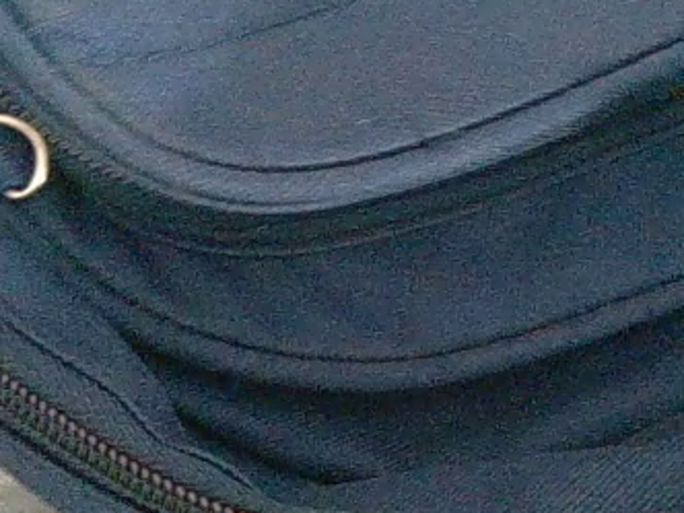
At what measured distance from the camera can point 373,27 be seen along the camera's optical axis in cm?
13.5

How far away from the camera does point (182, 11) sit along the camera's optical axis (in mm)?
139

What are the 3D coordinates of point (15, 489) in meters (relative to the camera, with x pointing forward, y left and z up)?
(0.151, 0.062, -0.044)

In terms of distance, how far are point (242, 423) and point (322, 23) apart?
67 millimetres

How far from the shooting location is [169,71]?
133mm

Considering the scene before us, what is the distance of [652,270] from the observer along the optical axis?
0.464 ft

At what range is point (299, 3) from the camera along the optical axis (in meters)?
0.138

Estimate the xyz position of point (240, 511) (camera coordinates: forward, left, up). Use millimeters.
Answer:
(105, 13, -34)

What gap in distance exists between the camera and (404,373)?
13.3 cm

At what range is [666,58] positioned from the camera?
0.135 m

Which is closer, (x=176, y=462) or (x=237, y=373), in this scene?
(x=176, y=462)

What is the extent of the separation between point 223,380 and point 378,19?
2.53 inches

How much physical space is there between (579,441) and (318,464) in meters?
0.045

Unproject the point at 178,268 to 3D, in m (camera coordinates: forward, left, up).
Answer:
(0.130, 0.026, -0.002)

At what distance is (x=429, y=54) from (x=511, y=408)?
0.199 ft

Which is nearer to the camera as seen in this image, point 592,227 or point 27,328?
point 27,328

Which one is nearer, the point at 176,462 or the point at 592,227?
the point at 176,462

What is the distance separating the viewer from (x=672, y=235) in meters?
0.143

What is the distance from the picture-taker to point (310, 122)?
12.8 cm

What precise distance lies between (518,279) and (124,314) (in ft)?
0.214
